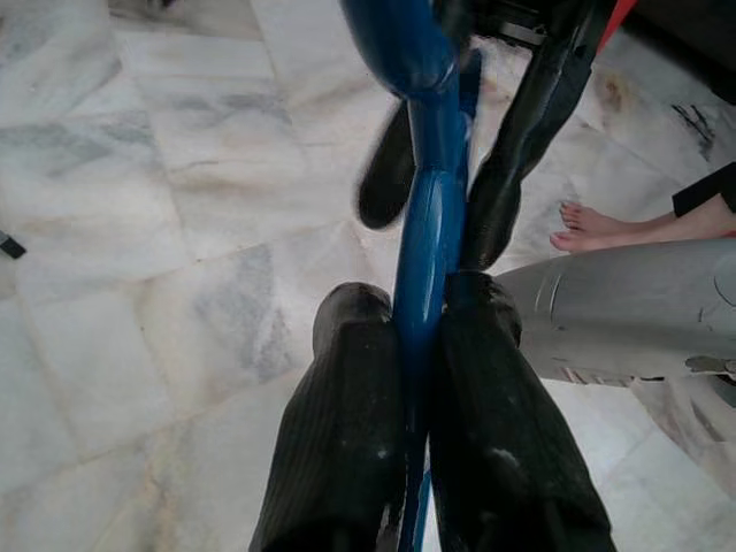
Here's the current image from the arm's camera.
So which is further, pixel (529, 303) or pixel (288, 79)? Reply in plain English.

Between pixel (529, 303) and pixel (288, 79), the one lying at greater depth is pixel (288, 79).

How far would I have to move to get from pixel (691, 407) to pixel (692, 220) in a straight line? Reply in plain English.

A string stretched from pixel (691, 407) to pixel (692, 220) would measure 42.8cm.

How far away does pixel (268, 23) sit from the point where this was shot? Reply in plain English.

Pixel (268, 23) appears at a camera distance of 108.4cm.

Which is the far one, pixel (431, 308) or pixel (692, 220)? Reply in plain English.

Given pixel (431, 308) and pixel (692, 220), the farther one from the lens is pixel (692, 220).

